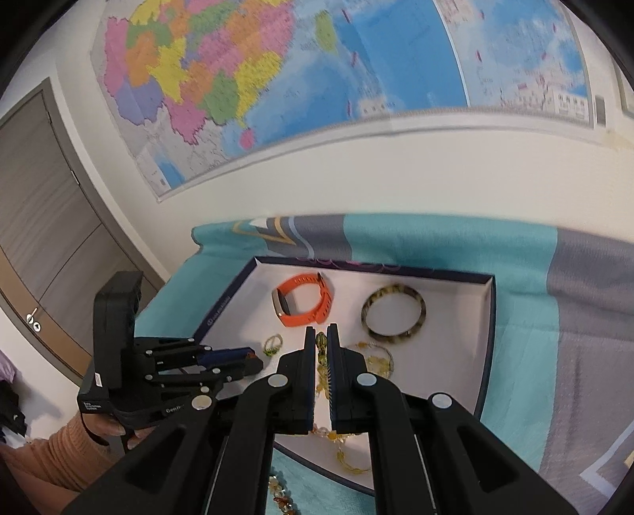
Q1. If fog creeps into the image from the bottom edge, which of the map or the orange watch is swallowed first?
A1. the orange watch

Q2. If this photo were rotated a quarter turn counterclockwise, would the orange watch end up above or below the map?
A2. above

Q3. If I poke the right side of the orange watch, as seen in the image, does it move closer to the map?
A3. yes

